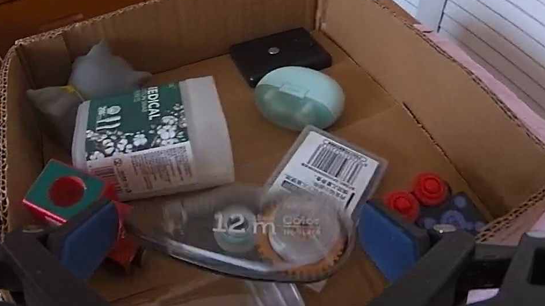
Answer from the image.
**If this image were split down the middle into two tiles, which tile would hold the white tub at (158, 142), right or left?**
left

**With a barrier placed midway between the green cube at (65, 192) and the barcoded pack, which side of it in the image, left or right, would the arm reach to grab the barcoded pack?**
right

